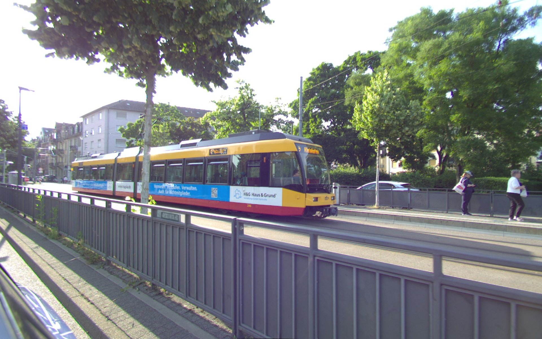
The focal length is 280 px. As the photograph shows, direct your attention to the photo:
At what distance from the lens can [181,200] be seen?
45.8 ft

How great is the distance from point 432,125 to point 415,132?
778cm

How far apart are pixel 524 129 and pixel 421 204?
11.4 metres

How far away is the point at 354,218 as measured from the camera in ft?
35.8

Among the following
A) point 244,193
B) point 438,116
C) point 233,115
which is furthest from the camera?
point 233,115

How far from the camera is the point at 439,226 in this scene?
9.02 meters

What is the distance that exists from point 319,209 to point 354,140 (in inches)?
856

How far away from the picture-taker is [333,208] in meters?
10.8

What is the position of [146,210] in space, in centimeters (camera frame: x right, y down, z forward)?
(-585, 200, 1372)

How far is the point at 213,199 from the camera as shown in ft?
40.3

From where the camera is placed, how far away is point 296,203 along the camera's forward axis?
967 centimetres

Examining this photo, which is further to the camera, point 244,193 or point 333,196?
point 244,193

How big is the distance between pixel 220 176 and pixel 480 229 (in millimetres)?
9419

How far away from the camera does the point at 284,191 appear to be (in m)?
9.91

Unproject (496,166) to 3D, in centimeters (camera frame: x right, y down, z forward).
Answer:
(2112, -20, 2590)

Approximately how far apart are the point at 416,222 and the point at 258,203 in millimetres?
5454

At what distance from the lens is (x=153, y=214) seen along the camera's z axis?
1218cm

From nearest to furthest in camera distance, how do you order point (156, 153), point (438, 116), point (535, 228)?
1. point (535, 228)
2. point (156, 153)
3. point (438, 116)

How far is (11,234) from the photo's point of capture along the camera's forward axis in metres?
6.71

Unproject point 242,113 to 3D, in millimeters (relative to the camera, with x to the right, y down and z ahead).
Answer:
(-2752, -5902, 31197)

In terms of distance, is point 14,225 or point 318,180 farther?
point 318,180

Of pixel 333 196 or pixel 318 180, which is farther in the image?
pixel 318 180

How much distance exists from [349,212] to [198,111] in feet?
219
